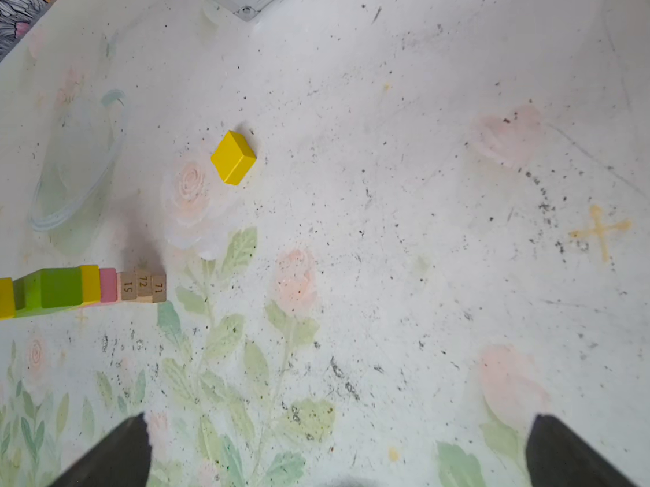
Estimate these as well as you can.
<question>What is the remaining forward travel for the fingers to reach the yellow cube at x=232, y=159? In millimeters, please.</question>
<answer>247</answer>
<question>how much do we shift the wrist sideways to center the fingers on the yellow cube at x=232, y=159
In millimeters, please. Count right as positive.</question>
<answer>-86</answer>
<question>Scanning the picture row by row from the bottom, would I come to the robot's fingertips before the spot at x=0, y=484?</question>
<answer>no</answer>
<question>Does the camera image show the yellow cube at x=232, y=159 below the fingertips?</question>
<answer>no</answer>
